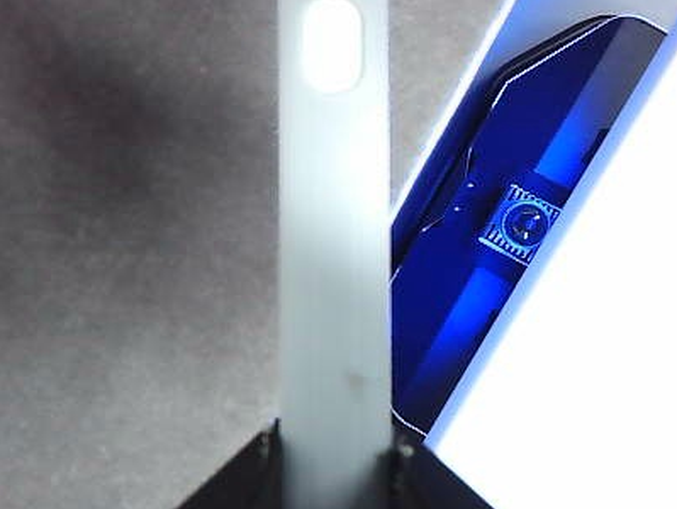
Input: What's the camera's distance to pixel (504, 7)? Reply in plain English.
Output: The camera sees pixel (504, 7) at a depth of 9 in.
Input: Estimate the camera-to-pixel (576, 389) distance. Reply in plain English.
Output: In this image, the depth of pixel (576, 389) is roughly 10 in.
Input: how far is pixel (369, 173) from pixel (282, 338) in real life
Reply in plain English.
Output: The distance separating pixel (282, 338) and pixel (369, 173) is roughly 1 in.
